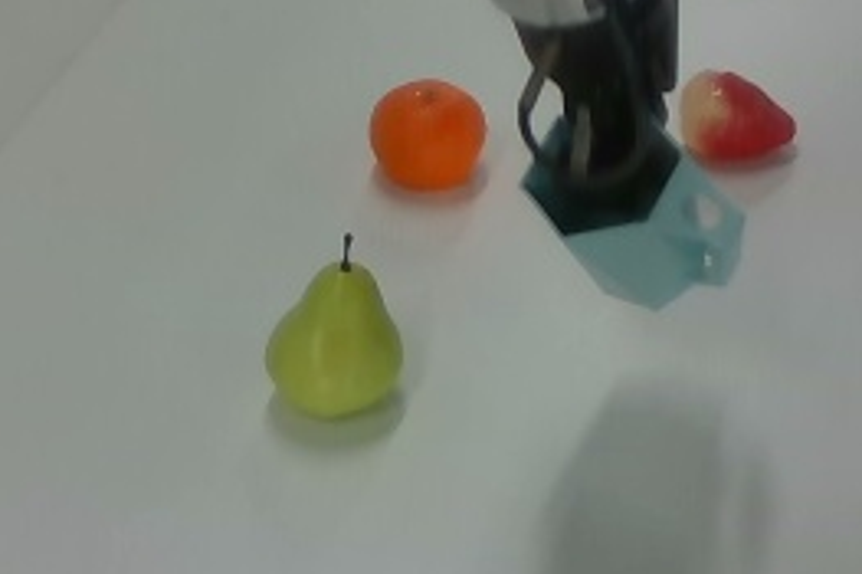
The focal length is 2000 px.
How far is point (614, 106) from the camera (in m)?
0.983
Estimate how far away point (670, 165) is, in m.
1.069
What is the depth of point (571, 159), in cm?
98.7
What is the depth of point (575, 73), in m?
0.955
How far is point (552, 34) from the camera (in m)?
0.942
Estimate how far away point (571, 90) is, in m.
0.967
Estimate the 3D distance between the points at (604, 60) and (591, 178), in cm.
6.5
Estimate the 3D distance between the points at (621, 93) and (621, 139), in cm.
3.9
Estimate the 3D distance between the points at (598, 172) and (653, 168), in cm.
8.1
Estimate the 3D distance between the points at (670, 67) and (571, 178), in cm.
10.2
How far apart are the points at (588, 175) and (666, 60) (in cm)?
10.0
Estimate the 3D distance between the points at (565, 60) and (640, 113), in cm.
7.2
